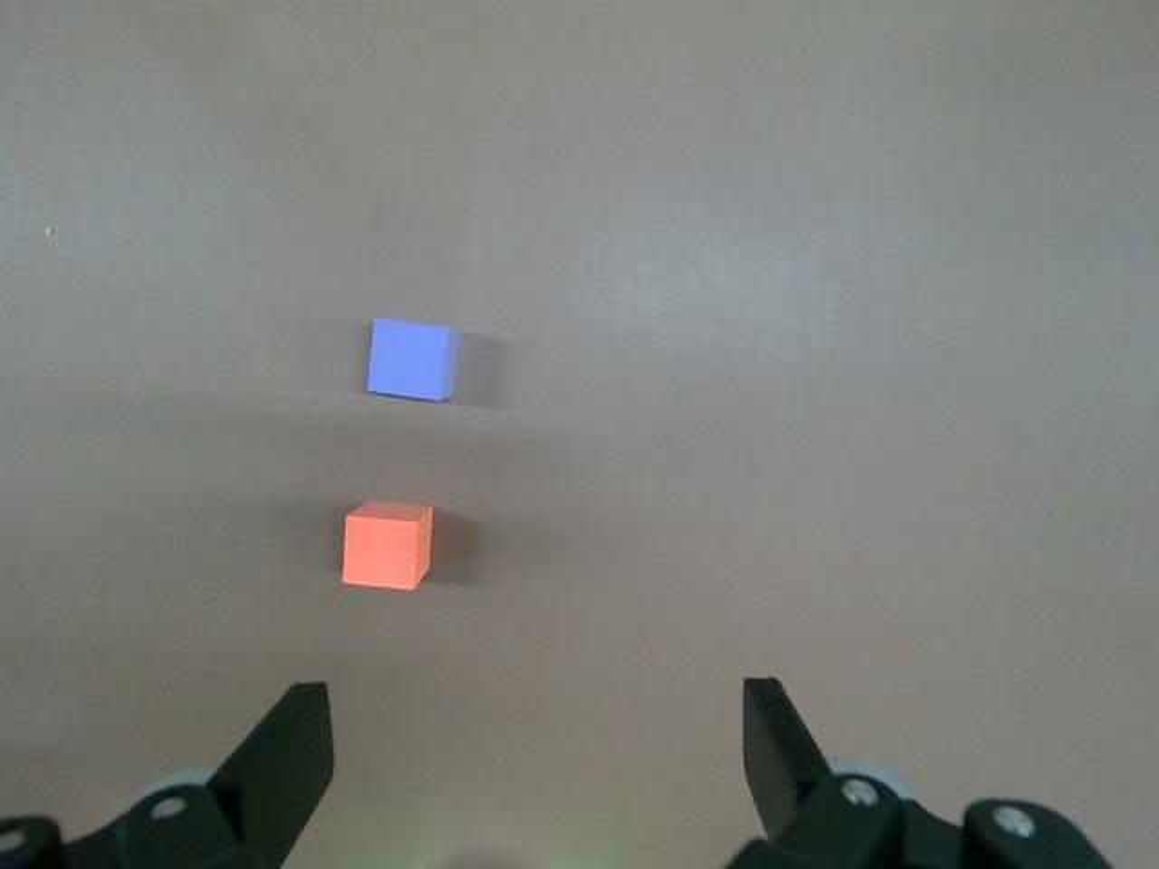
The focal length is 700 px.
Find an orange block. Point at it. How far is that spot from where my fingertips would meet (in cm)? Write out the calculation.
Where the fingertips would meet: at (537, 692), depth ≈ 16.4 cm
Orange block: at (388, 534), depth ≈ 59.2 cm
Ahead = object depth - fingertip depth = 59.2 - 16.4 = 42.8 cm
Right of the fingertips ≈ -15.5 cm
Down from the fingertips ≈ 2.3 cm
Straight-line distance = √(ahead² + right² + down²) = √(42.8² + (-15.5)² + 2.3²) = 45.6 cm
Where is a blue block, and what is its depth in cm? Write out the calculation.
Location: (411, 353)
Edge pixels: (370, 355), (456, 365)
Span in the image = √((456 - 370)² + (365 - 355)²) = 87 px
Actual span ≈ 7.0 cm
Distance = focal length · actual span / span in the image = 700 · 7.0 / 87 = 56.3 cm
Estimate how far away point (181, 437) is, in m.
0.65
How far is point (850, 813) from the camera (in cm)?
9.9
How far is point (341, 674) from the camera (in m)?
0.68
